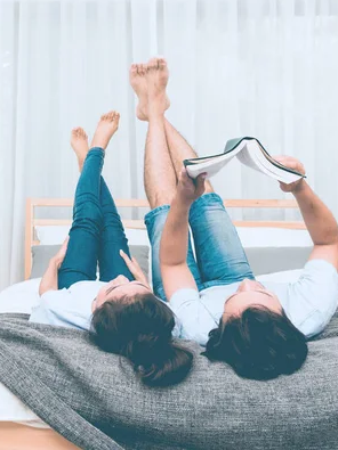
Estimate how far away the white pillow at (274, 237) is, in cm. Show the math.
Edge pixels: (239, 236), (310, 237)
Actual span: about 34.4 cm
Span in the image = sqrt((310 - 239)^2 + (237 - 236)^2) = 71 px
Focal length: about 600 px
Distance = focal length * actual span / span in the image = 600 * 34.4 / 71 = 290.7 cm
